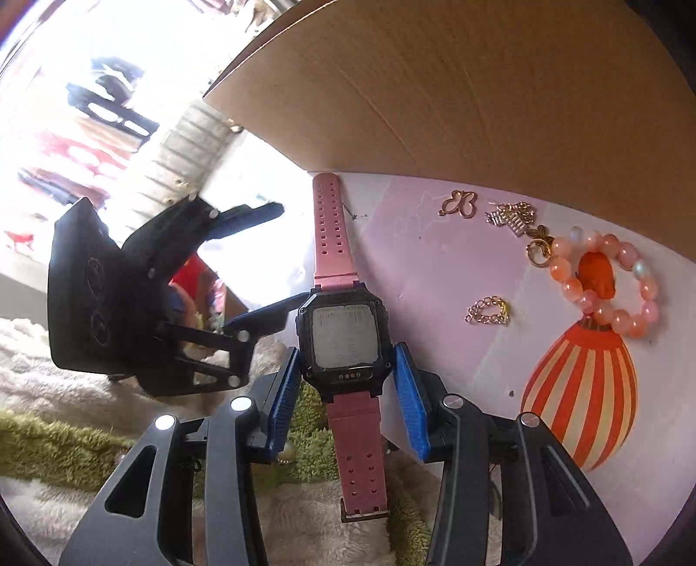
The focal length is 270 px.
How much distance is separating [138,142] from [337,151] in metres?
2.38

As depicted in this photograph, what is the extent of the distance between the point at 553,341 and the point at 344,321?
103 millimetres

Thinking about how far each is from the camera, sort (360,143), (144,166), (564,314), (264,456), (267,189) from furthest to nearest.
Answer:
(144,166)
(267,189)
(360,143)
(564,314)
(264,456)

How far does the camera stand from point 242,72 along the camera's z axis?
118 mm

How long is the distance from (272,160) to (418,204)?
222 millimetres

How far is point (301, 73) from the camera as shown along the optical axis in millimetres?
108

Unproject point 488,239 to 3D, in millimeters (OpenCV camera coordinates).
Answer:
(74, -26, 123)

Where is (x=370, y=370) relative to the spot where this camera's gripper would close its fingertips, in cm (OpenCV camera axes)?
(1.1, 0.2, -0.7)

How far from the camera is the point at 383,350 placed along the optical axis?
0.13m

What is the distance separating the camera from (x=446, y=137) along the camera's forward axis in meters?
0.11

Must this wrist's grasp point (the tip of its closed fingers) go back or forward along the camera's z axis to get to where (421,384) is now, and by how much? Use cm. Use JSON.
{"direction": "back", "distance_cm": 3.6}

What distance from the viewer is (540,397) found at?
0.09 m

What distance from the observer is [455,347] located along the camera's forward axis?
12.0 centimetres

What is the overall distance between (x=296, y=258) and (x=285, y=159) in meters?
0.14

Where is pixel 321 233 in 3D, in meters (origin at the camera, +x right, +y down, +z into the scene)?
(-0.016, -0.037, 0.175)

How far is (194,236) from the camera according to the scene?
17.9cm

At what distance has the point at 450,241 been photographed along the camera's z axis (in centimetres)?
13.6

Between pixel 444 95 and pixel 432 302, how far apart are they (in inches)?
3.98

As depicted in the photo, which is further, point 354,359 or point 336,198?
point 336,198

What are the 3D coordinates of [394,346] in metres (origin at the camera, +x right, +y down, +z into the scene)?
(0.027, 0.031, 0.141)

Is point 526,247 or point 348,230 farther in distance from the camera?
point 348,230

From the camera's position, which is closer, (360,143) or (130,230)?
(360,143)

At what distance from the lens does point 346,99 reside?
0.12m

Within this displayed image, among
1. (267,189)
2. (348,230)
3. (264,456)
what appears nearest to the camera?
(264,456)

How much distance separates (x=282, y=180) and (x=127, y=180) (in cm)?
229.0

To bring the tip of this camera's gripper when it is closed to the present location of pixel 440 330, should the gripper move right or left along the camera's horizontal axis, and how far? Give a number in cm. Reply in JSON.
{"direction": "right", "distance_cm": 4.7}

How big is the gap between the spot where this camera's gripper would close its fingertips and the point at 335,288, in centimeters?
4.2
